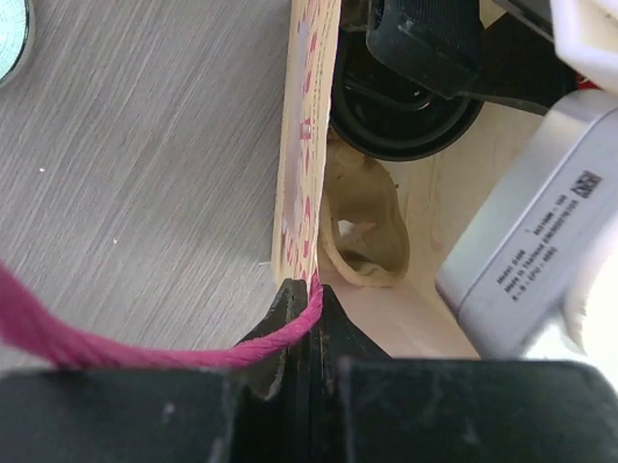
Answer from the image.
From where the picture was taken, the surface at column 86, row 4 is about 320 mm away.
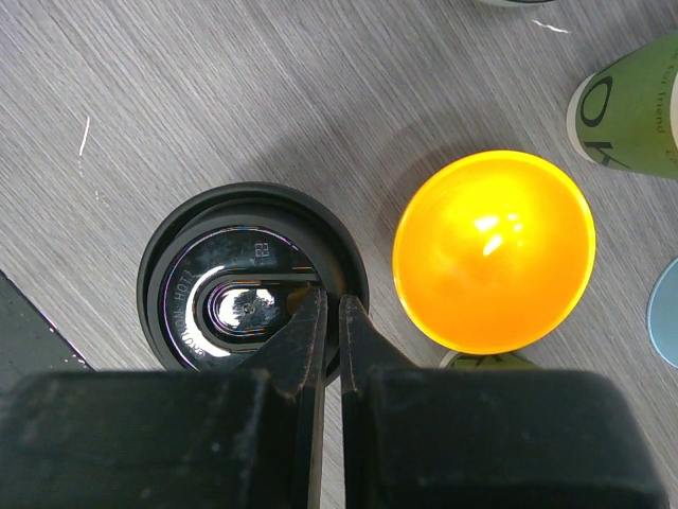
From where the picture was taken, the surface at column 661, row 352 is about 301 mm away.
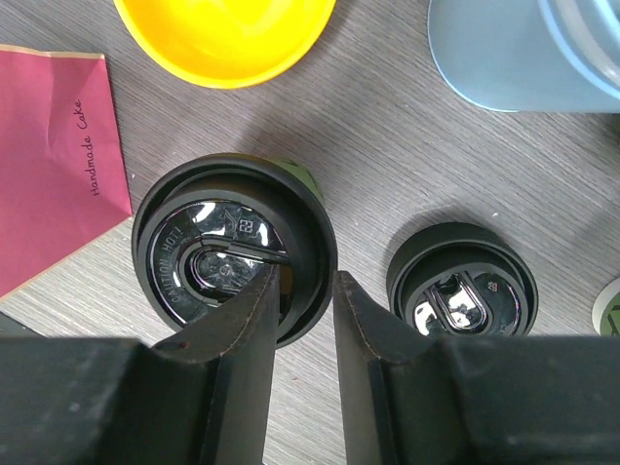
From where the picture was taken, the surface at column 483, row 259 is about 217 mm away.
